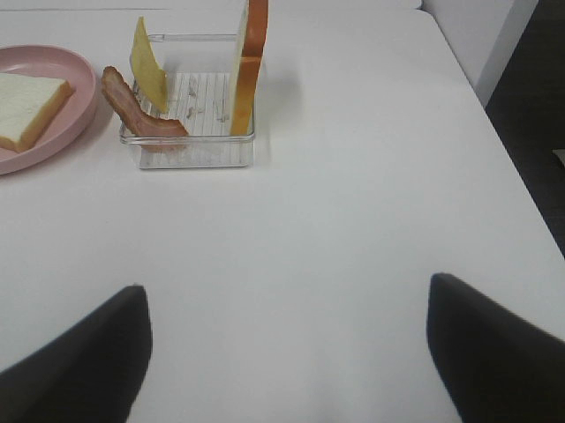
In the photo, the bacon strip seen at (144, 125) is found to the left of the gripper.
Counting only the direction the gripper points, the bacon strip seen at (144, 125) is ahead of the jaw tips by 34.4 centimetres.
